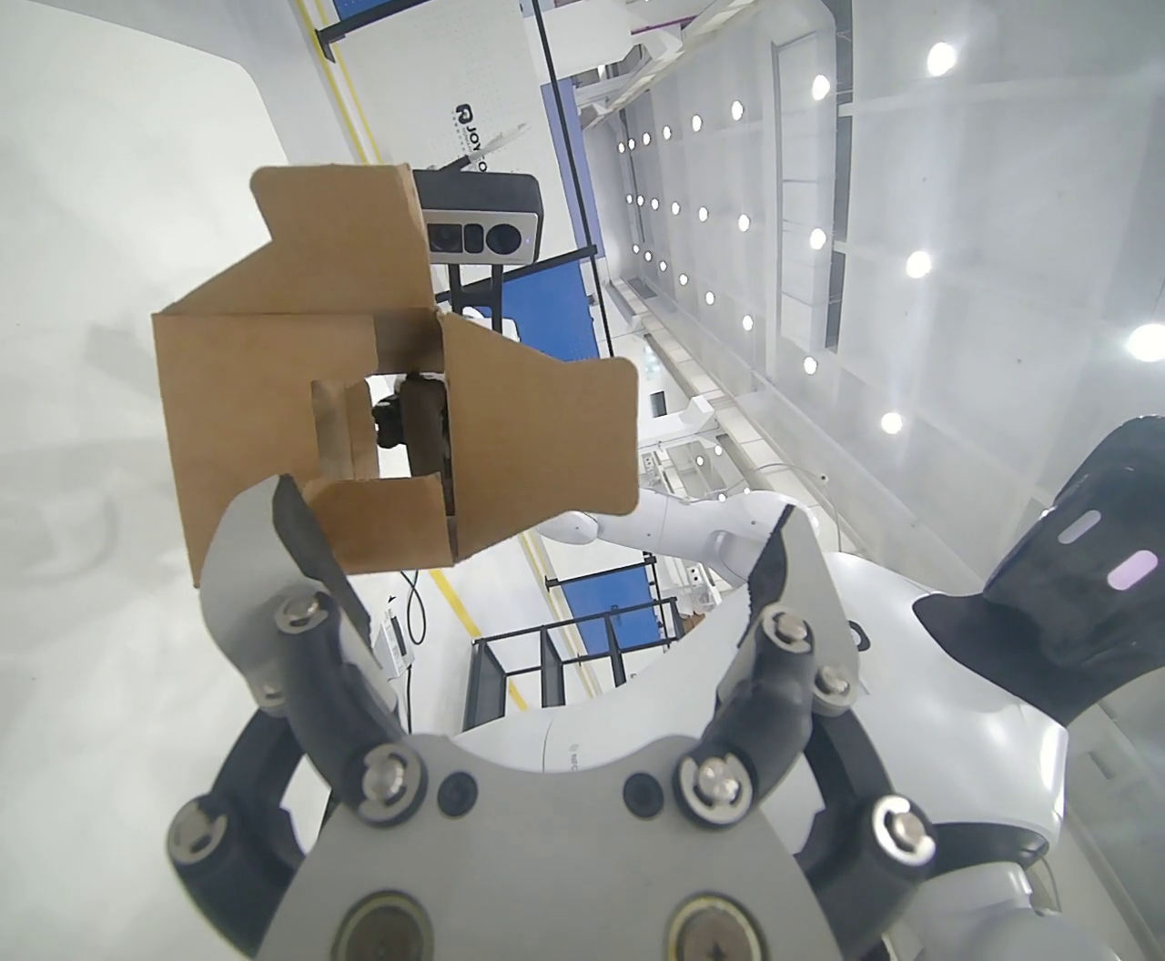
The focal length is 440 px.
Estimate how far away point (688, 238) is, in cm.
627.4
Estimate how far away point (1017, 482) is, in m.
3.038
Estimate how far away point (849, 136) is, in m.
3.462
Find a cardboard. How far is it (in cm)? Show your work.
Pixel: (268, 355)
Endpoints: (382, 167), (409, 568)
Size in the image = √((409 - 382)² + (568 - 167)²) = 402 px
Actual size ≈ 10.9 cm
Depth = focal length × actual size / size in the image = 440 × 10.9 / 402 = 11.9 cm
